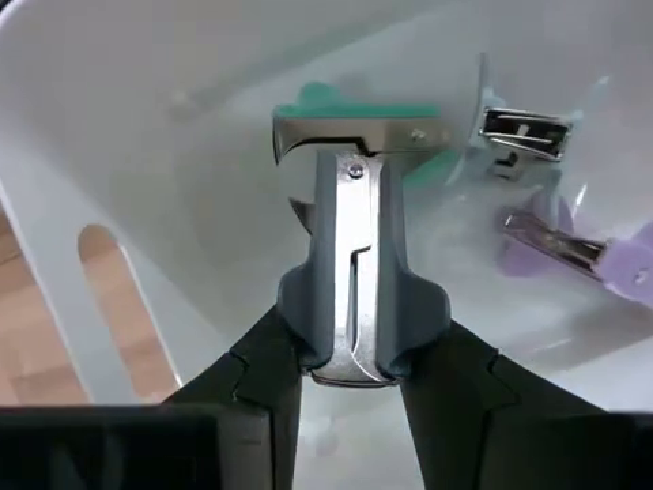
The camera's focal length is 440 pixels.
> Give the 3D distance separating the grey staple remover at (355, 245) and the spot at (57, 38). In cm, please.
about 7.3 centimeters
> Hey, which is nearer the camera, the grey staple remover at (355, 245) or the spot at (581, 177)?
the grey staple remover at (355, 245)
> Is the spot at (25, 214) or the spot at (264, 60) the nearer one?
the spot at (25, 214)
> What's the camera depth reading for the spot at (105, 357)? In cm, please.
about 8.8 centimeters
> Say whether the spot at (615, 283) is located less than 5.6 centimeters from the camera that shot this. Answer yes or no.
no
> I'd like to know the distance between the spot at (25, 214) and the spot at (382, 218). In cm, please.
about 7.2 centimeters
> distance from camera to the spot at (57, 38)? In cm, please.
about 8.4 centimeters
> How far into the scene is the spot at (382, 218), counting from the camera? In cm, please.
about 9.6 centimeters
